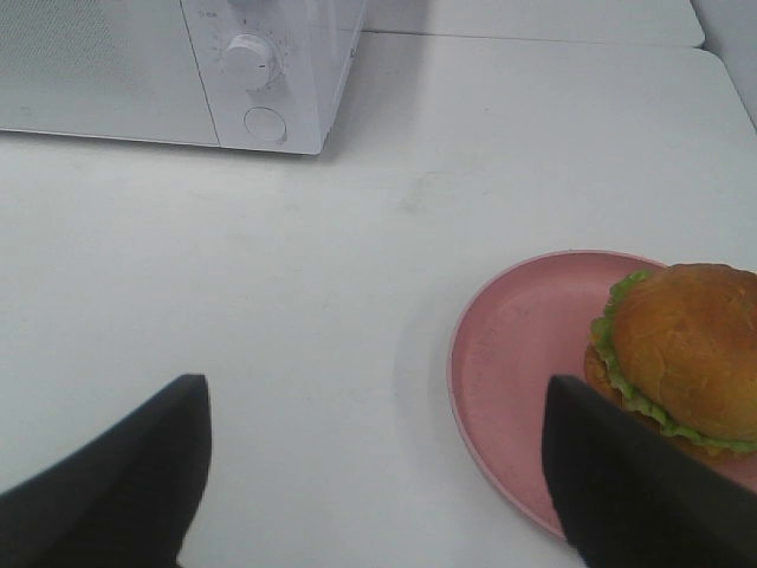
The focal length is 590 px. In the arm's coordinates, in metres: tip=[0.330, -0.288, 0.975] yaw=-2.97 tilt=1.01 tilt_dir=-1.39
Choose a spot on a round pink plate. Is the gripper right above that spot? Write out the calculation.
Round pink plate: at (522, 334)
Spot straight below the gripper: below the image
Gap right in the image: about 0.101 m
Gap up in the image: about 0.159 m
Image right, in the arm's axes = (cos(yaw), sin(yaw)) = (cos(-2.97), sin(-2.97)) = (-0.985, -0.171)
Image up, in the arm's axes = (-sin(yaw), cos(yaw)) = (0.171, -0.985)
Move = gap right * image right + gap up * image up = 0.101 * (-0.985, -0.171) + 0.159 * (0.171, -0.985) = (-0.072, -0.174) m
Goal = tip + move = (0.330, -0.288) + (-0.072, -0.174) = (0.258, -0.462) m
Length of the move = sqrt((-0.072)^2 + (-0.174)^2) = 0.188 m
Lined up (within 0.02 m)? 0.188 >= 0.02, so no
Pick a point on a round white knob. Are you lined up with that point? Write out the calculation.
Round white knob: at (251, 64)
Spot straight below the gripper: below the image
Gap right in the image: about -0.092 m
Gap up in the image: about 0.341 m
Image right, in the arm's axes = (cos(yaw), sin(yaw)) = (cos(-2.97), sin(-2.97)) = (-0.985, -0.171)
Image up, in the arm's axes = (-sin(yaw), cos(yaw)) = (0.171, -0.985)
Move = gap right * image right + gap up * image up = -0.092 * (-0.985, -0.171) + 0.341 * (0.171, -0.985) = (0.149, -0.320) m
Goal = tip + move = (0.330, -0.288) + (0.149, -0.320) = (0.479, -0.608) m
Length of the move = sqrt(0.149^2 + (-0.320)^2) = 0.353 m
Lined up (within 0.02 m)? 0.353 >= 0.02, so no
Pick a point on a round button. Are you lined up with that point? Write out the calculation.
Round button: at (264, 123)
Spot straight below the gripper: below the image
Gap right in the image: about -0.095 m
Gap up in the image: about 0.353 m
Image right, in the arm's axes = (cos(yaw), sin(yaw)) = (cos(-2.97), sin(-2.97)) = (-0.985, -0.171)
Image up, in the arm's axes = (-sin(yaw), cos(yaw)) = (0.171, -0.985)
Move = gap right * image right + gap up * image up = -0.095 * (-0.985, -0.171) + 0.353 * (0.171, -0.985) = (0.154, -0.331) m
Goal = tip + move = (0.330, -0.288) + (0.154, -0.331) = (0.484, -0.619) m
Length of the move = sqrt(0.154^2 + (-0.331)^2) = 0.365 m
Lined up (within 0.02 m)? 0.365 >= 0.02, so no
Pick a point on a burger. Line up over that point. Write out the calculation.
Burger: at (671, 352)
Spot straight below the gripper: below the image
Gap right in the image: about 0.148 m
Gap up in the image: about 0.096 m
Image right, in the arm's axes = (cos(yaw), sin(yaw)) = (cos(-2.97), sin(-2.97)) = (-0.985, -0.171)
Image up, in the arm's axes = (-sin(yaw), cos(yaw)) = (0.171, -0.985)
Move = gap right * image right + gap up * image up = 0.148 * (-0.985, -0.171) + 0.096 * (0.171, -0.985) = (-0.129, -0.120) m
Goal = tip + move = (0.330, -0.288) + (-0.129, -0.120) = (0.201, -0.408) m
Length of the move = sqrt((-0.129)^2 + (-0.120)^2) = 0.176 m
Lined up to begin with (within 0.02 m)? 0.176 >= 0.02, so no
